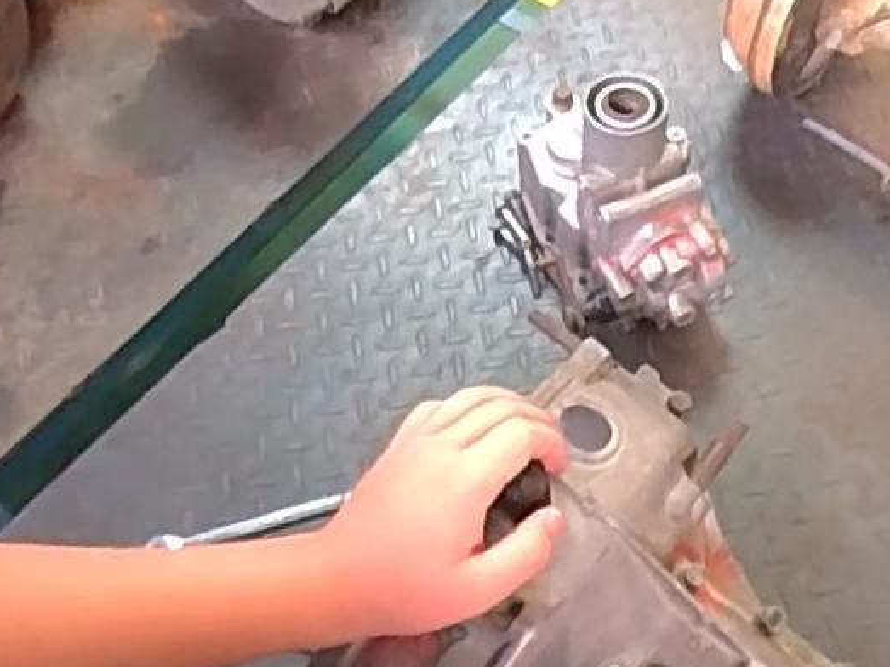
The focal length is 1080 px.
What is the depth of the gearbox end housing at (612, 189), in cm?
89.5
